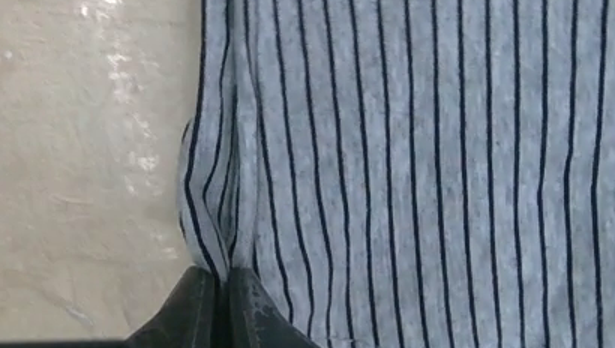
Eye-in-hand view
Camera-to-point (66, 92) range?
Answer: 6.4 in
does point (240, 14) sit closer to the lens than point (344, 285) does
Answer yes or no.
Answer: Yes
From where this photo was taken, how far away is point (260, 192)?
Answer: 6.7 in
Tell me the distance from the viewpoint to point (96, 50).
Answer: 6.2 in
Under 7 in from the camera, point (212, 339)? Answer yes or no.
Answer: Yes
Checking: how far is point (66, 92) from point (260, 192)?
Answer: 2.2 in
